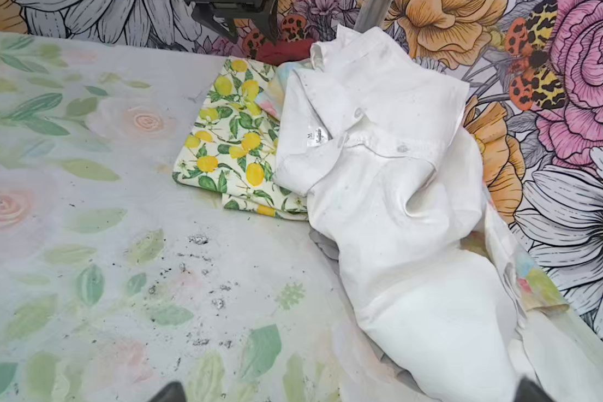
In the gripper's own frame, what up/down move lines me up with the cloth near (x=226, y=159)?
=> 6.6 cm down.
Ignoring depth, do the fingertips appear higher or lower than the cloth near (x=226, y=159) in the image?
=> Lower.
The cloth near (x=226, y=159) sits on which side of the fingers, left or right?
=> Left.
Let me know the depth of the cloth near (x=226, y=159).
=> Around 40.4 cm.
